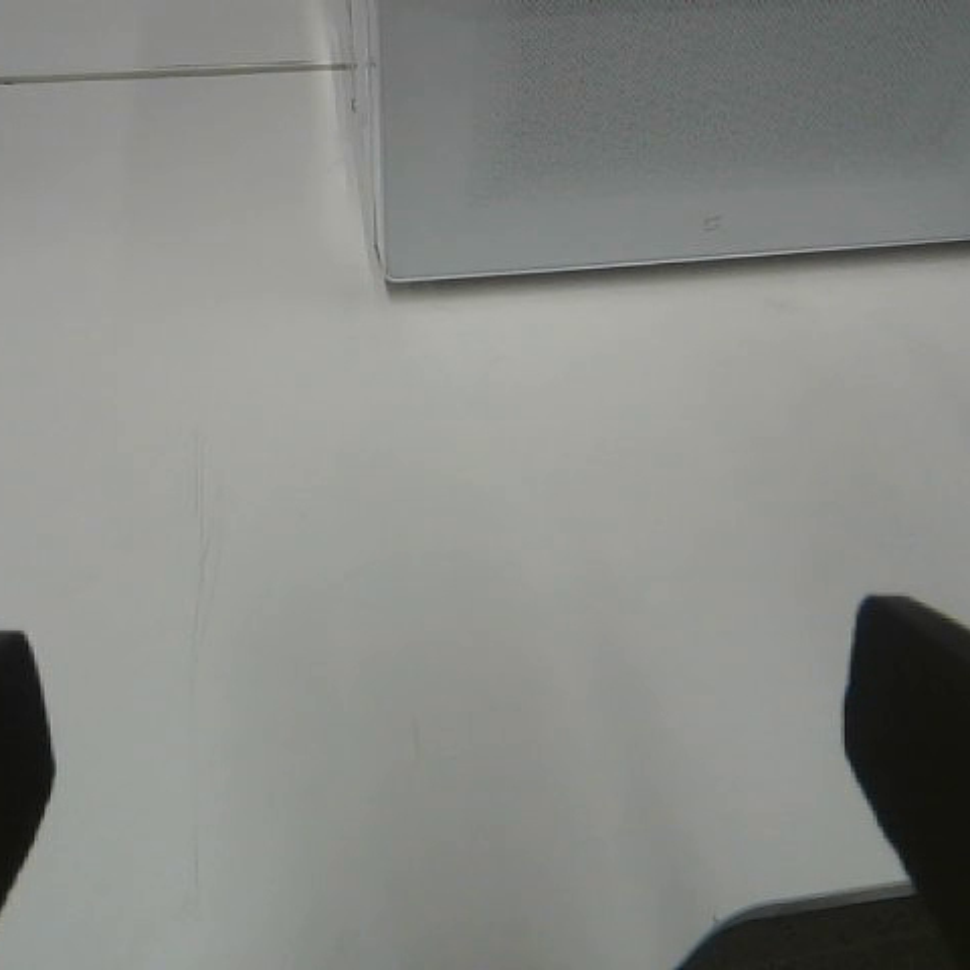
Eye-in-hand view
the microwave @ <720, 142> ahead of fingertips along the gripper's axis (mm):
410
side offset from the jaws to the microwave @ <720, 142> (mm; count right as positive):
138
